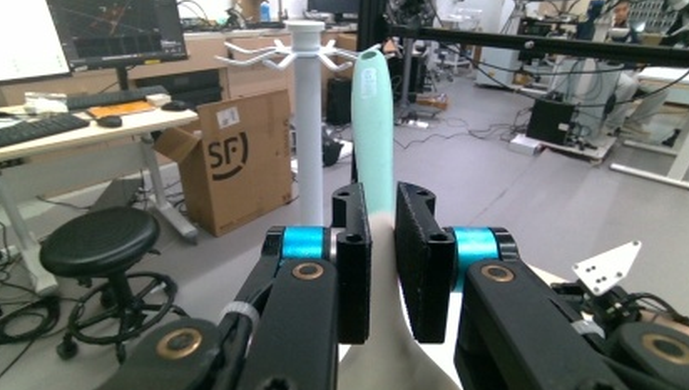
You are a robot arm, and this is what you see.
Input: distance camera point column 40, row 333
I need it in feet.
Output: I'd estimate 4.2 ft.
Input: Distance from point column 40, row 333 to point column 30, row 273 (feet)?
Output: Straight line: 1.0 ft.
Input: Who's farther from the camera here, point column 30, row 273 or point column 634, row 308?
Output: The farther one is point column 30, row 273.
Input: Could you estimate how far point column 186, row 307 is from the camera (feet)?
Output: Close to 4.6 ft.
Input: Let me know whether point column 258, row 189 is farther from the camera than 10 ft.
Output: No.
Input: Taking depth into account, what's the distance between point column 186, row 307 and point column 149, row 12 (feet)?
Output: Close to 4.2 ft.
Input: Can you tell me which is farther away, point column 582, row 168 or point column 149, row 12?
Output: Looks like point column 582, row 168.
